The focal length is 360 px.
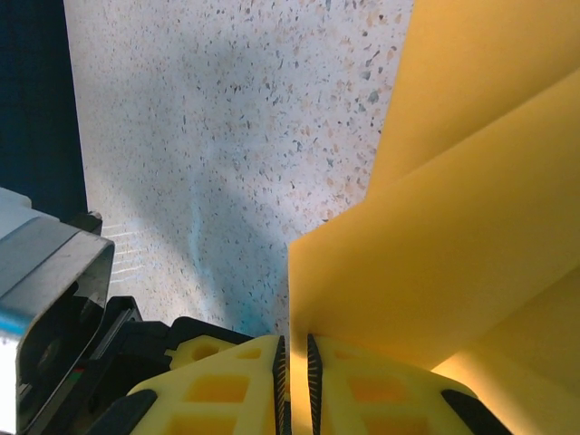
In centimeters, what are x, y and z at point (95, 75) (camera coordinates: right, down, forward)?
(-21.3, -15.9, 38.3)

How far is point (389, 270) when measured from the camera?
0.075 metres

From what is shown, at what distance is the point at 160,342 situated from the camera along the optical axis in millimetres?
146

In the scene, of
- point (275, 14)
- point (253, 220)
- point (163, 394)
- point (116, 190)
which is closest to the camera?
point (163, 394)

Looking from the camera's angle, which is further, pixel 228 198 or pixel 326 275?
pixel 228 198

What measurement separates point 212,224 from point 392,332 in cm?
14.0

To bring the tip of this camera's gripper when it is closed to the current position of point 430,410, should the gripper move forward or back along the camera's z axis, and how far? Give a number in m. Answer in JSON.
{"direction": "back", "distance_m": 0.037}

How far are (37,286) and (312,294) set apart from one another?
68 millimetres

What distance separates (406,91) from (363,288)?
0.052 meters

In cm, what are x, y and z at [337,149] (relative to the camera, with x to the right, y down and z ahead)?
(1.5, -2.4, 11.7)

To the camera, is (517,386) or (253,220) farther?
(253,220)

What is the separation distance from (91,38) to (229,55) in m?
0.304

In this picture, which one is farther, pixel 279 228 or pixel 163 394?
pixel 279 228

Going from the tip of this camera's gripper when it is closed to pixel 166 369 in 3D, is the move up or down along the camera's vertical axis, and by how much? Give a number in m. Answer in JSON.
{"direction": "down", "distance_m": 0.023}

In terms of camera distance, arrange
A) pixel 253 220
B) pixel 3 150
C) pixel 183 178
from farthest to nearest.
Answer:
pixel 3 150
pixel 183 178
pixel 253 220

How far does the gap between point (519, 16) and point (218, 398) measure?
3.74 inches

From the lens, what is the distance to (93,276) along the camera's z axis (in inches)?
4.48

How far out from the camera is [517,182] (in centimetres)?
6.6

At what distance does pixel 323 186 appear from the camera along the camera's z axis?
12.5 cm

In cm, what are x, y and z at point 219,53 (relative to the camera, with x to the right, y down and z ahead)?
(-3.4, -7.9, 16.8)

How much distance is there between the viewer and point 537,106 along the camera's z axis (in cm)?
6.3

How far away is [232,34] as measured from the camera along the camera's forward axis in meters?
0.157

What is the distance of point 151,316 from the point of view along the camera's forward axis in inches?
13.35

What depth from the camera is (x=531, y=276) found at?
0.071m

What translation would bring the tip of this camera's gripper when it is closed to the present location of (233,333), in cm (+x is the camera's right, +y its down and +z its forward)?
(-2.7, 1.6, 6.6)

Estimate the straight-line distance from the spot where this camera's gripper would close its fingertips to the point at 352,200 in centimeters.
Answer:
5.0

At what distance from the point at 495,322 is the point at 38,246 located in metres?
0.116
